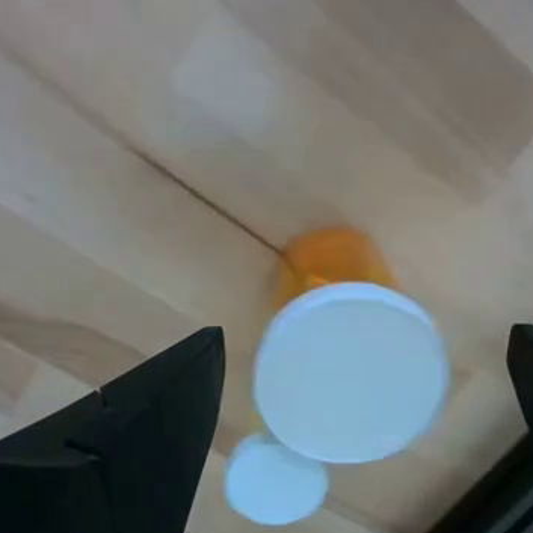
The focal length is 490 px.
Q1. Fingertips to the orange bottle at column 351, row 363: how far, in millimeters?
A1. I'd put it at 8 millimeters.

